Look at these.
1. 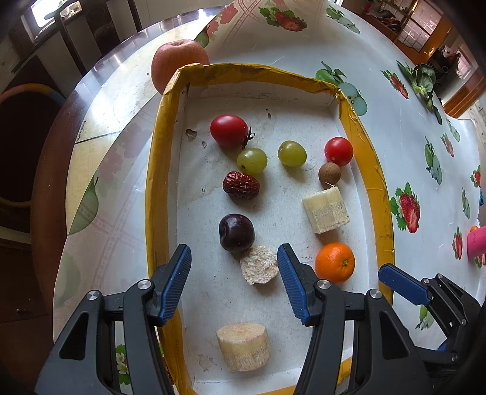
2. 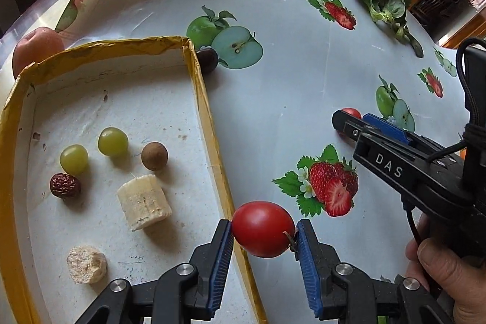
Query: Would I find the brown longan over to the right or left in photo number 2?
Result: left
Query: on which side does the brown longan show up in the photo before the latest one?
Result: right
